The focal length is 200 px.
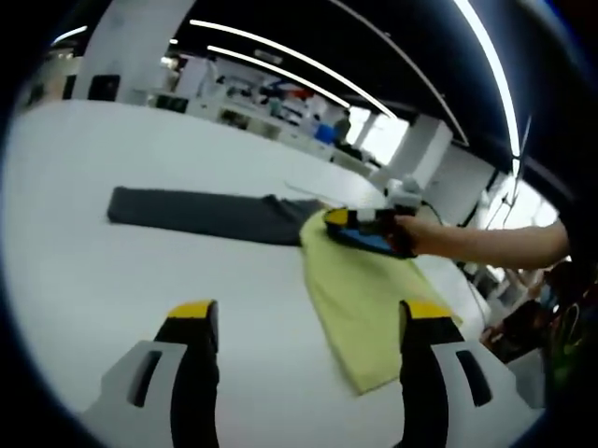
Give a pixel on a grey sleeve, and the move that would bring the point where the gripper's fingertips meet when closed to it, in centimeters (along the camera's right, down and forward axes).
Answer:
(201, 213), offset (-15.4, -5.9, 14.1)

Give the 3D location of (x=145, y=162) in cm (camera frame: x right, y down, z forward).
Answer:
(-33.1, -11.5, 29.4)

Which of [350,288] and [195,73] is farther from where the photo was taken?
[195,73]

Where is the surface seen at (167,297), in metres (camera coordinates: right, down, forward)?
(-0.131, 0.074, 0.142)

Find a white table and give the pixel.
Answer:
(84,280)

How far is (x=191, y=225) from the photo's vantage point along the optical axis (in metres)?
0.234

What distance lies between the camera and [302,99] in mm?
5672

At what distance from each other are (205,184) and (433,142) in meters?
4.601

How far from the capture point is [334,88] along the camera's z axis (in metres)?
5.418

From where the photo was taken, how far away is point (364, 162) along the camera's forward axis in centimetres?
284.3

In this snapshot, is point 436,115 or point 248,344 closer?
point 248,344

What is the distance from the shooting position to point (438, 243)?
296mm

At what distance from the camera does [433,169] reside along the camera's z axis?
12.765 feet

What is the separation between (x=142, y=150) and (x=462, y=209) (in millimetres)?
5065

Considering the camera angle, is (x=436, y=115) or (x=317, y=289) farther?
(x=436, y=115)

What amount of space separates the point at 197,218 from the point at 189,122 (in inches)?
27.16

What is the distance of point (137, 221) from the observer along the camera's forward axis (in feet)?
0.605

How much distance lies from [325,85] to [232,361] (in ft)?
22.783

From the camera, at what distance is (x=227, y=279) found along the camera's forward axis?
19.9 cm
